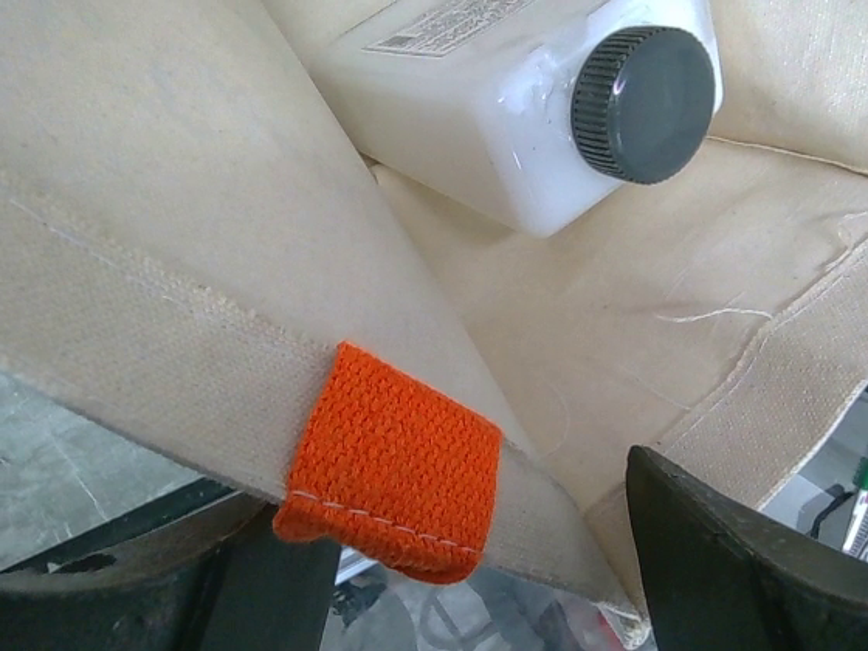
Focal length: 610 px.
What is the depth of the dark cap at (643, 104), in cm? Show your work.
Real size ~ 3.6 cm
Endpoints: (571, 104), (713, 104)
Size in pixels = 713 - 571 = 142 px
Distance = focal length * real size / size in pixels = 610 * 3.6 / 142 = 15.5 cm
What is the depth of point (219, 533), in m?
0.087
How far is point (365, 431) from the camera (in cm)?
8.2
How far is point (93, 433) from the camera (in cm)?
28.6
